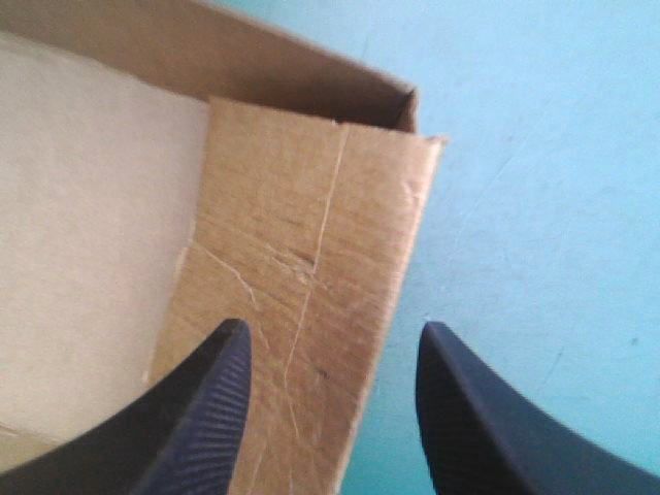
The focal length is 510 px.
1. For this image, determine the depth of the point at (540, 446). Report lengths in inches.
2.8 in
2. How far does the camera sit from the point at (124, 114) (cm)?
23.4 cm
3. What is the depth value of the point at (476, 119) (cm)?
24.7 cm
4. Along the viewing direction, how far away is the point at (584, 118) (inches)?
9.8 in
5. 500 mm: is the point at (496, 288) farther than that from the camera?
nope
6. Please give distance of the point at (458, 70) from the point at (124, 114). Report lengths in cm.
15.7 cm
